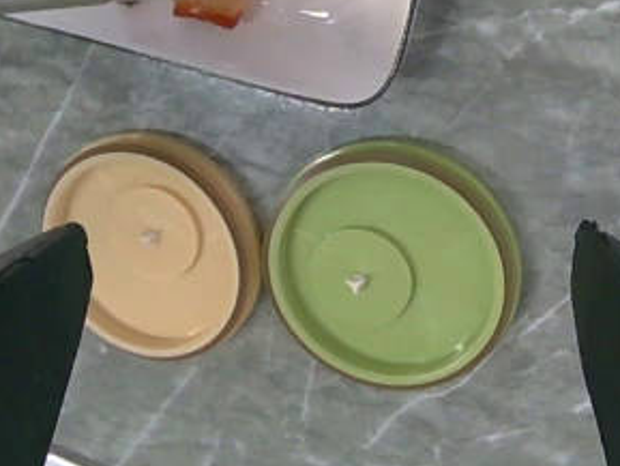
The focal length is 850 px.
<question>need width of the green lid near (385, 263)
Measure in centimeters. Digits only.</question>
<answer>10.4</answer>
